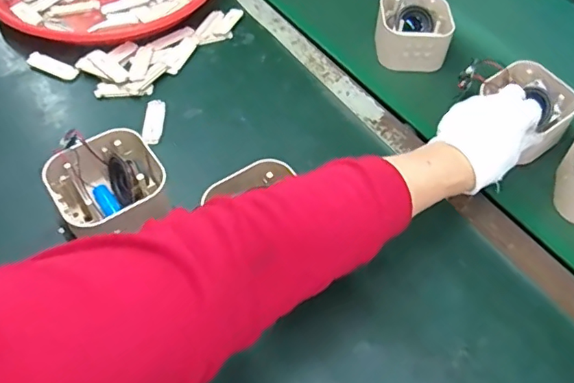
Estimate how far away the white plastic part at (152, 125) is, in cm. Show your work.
Endpoints: (158, 100), (149, 145)
Real size ≈ 5.0 cm
Apparent size = √((158 − 149)² + (145 − 100)²) = 46 px
Focal length ≈ 530 px
Depth = focal length × real size / apparent size = 530 × 5.0 / 46 = 57.6 cm
